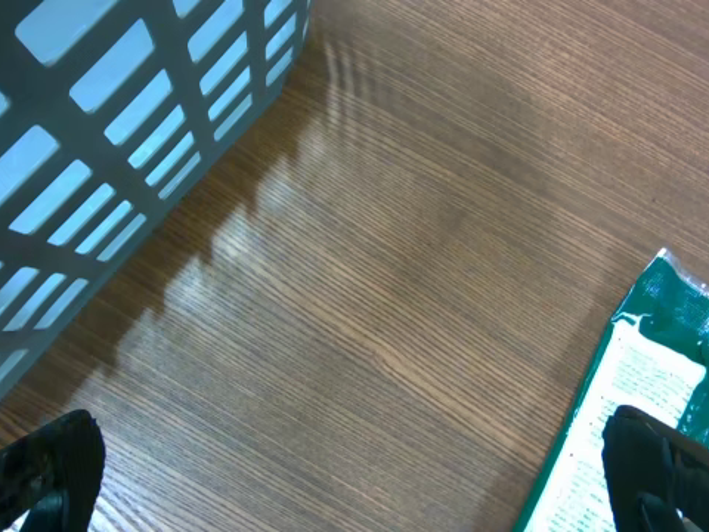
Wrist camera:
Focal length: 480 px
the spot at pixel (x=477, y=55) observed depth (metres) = 0.296
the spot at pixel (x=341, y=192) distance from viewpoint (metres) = 0.272
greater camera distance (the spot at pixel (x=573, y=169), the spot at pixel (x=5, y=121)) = spot at pixel (x=573, y=169)
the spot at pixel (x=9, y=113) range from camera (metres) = 0.103
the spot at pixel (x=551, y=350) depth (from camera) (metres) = 0.264
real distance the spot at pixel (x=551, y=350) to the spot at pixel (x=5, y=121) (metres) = 0.257
